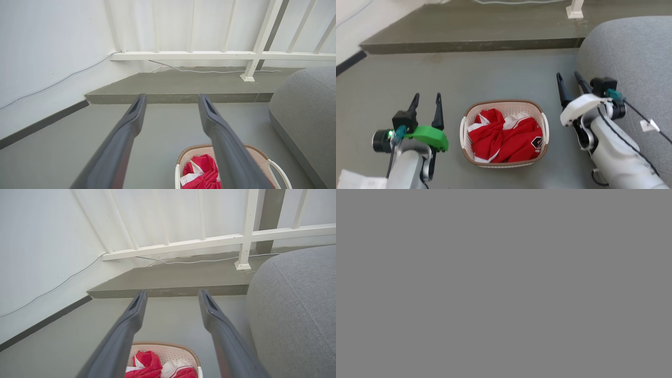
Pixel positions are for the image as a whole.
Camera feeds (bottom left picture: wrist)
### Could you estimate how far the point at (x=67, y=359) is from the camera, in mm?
about 594 mm

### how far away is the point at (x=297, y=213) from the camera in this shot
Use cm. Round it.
about 52 cm

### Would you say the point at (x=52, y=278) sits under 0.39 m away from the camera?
no

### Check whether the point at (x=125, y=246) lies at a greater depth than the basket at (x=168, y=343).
yes

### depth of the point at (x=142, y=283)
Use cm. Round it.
about 81 cm

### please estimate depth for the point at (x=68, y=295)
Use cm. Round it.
about 83 cm

